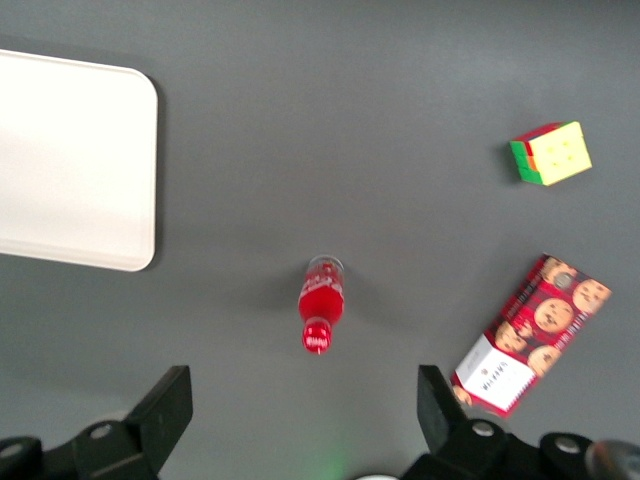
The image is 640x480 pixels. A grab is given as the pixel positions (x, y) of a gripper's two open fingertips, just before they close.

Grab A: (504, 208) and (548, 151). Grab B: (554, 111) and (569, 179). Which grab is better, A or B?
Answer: B

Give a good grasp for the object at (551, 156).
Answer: [[534, 122], [542, 188]]

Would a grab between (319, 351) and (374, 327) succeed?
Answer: No

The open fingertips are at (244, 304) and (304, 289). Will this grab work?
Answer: No

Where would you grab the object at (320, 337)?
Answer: [[297, 303], [341, 344]]

